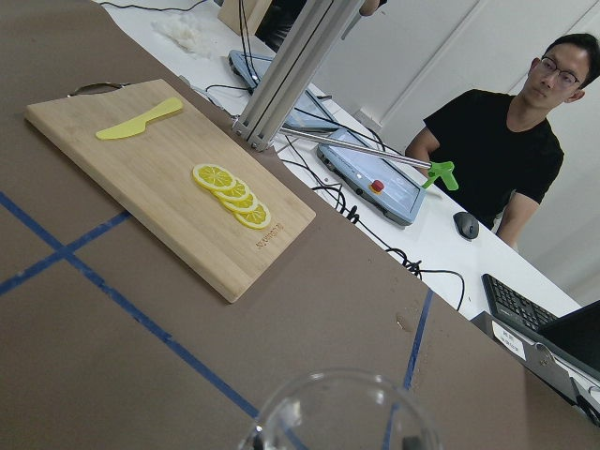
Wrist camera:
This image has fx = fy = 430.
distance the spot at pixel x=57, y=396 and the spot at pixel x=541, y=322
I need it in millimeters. 1102 millimeters.
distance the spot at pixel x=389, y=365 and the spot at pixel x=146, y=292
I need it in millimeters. 322 millimeters.
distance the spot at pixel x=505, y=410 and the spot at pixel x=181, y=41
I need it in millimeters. 1021 millimeters.
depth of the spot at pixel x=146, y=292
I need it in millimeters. 443 millimeters.
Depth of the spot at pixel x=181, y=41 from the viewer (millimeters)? 1055 millimeters.
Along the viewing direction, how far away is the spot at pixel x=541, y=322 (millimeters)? 1091 millimeters.
